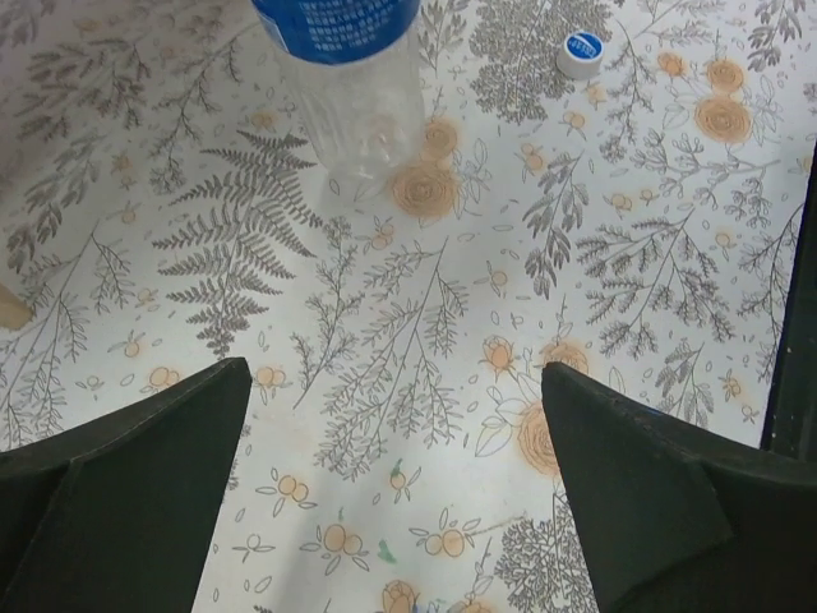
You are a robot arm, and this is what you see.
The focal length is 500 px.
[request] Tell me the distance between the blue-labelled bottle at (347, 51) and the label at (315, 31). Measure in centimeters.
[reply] 1.7 centimetres
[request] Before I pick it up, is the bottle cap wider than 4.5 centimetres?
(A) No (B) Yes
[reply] (A) No
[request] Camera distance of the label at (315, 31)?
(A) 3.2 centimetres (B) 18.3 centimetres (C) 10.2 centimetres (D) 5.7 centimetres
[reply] (B) 18.3 centimetres
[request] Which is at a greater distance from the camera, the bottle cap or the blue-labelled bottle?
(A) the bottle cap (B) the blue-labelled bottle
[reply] (A) the bottle cap
